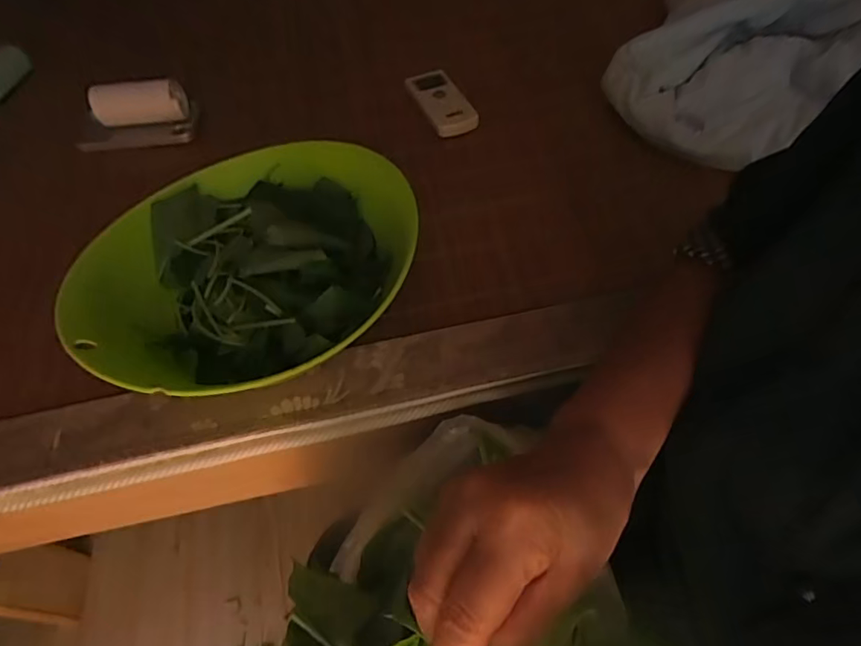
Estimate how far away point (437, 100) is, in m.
0.673
